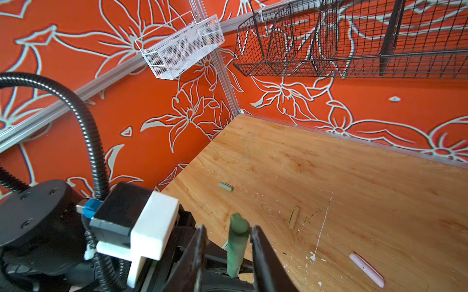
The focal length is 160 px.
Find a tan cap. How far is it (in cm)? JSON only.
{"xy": [294, 217], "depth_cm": 43.8}
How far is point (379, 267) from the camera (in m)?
0.322
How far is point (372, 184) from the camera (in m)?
0.426
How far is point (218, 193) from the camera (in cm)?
58.6
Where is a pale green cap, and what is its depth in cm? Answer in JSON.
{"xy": [225, 186], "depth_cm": 58.6}
